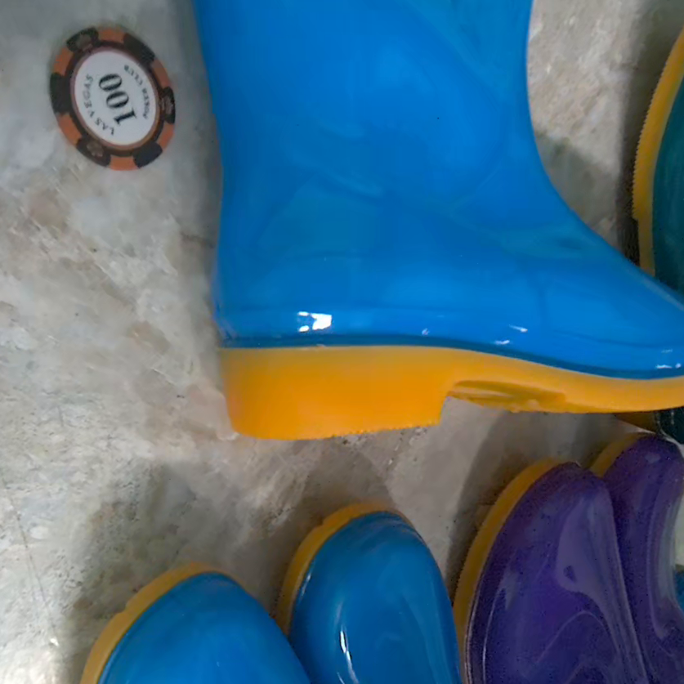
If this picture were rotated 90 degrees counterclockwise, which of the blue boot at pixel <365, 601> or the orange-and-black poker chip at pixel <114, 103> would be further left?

The orange-and-black poker chip.

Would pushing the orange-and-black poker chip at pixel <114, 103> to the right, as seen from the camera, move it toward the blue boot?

Yes.

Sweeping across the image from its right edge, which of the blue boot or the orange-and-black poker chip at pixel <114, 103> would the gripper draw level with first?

The blue boot.

